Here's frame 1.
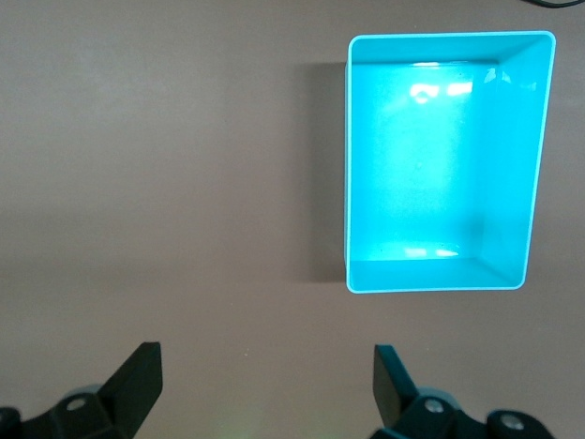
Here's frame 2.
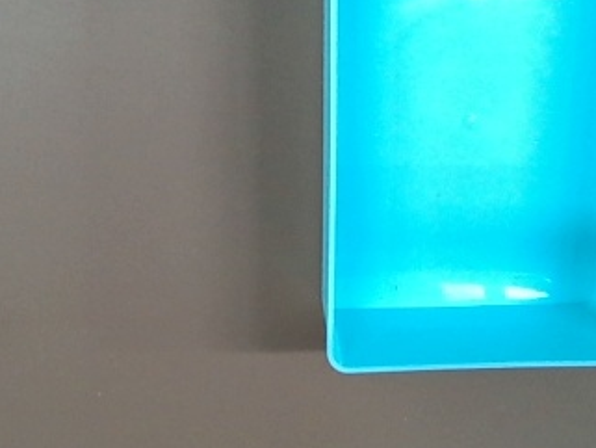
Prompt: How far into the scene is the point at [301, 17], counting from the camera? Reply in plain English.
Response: It's 0.537 m away.

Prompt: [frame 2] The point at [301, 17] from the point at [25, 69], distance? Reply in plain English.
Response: Approximately 0.211 m.

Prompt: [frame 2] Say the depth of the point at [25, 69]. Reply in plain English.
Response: Roughly 0.523 m from the viewpoint.

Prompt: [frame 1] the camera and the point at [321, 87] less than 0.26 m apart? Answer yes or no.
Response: no

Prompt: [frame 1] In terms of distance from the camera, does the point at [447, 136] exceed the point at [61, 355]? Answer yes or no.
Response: no

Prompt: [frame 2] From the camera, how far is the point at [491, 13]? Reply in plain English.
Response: That's 0.552 m.

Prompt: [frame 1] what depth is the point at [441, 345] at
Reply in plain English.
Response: Somewhere near 0.617 m.

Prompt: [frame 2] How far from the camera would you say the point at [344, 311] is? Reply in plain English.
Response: I'd say 0.588 m.

